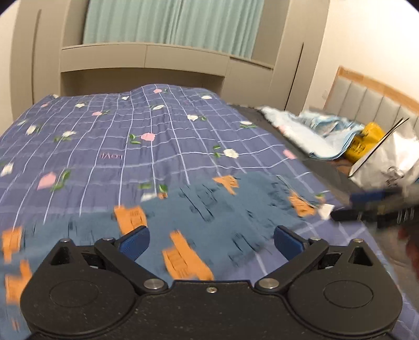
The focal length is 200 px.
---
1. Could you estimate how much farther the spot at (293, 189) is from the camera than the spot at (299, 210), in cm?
5.8 centimetres
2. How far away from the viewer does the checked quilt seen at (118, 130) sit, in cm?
52.3 centimetres
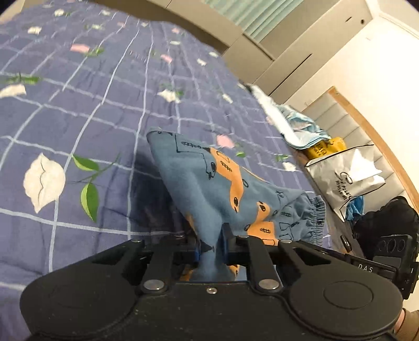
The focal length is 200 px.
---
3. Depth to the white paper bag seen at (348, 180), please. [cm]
70.0 centimetres
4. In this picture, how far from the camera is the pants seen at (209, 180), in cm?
15.6 centimetres
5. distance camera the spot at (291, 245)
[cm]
9.1 centimetres
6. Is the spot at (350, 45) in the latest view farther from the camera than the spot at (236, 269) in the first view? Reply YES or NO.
YES
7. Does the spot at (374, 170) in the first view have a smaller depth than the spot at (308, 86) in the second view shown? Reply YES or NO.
YES
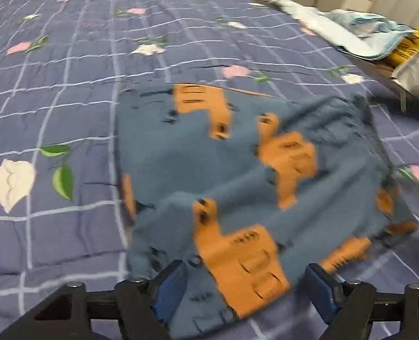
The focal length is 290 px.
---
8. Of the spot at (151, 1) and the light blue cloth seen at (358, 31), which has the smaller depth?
the spot at (151, 1)
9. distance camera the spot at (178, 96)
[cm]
23.5 centimetres
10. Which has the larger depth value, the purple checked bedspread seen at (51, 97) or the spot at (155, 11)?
the spot at (155, 11)
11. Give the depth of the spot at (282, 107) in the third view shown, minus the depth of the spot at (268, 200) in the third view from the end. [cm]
-12.9 centimetres
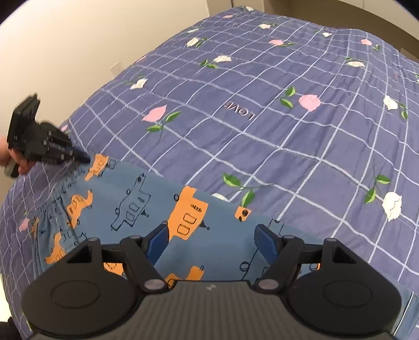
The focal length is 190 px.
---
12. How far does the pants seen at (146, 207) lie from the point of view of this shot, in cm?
25.8 centimetres
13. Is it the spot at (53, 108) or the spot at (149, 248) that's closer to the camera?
the spot at (149, 248)
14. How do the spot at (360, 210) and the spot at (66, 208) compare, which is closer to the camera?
the spot at (360, 210)
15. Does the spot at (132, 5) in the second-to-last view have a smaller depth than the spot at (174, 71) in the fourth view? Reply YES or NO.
NO
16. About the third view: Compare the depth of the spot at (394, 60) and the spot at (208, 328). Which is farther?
the spot at (394, 60)
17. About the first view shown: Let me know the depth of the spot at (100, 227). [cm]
25.3 centimetres
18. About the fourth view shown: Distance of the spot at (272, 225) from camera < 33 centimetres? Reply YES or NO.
YES
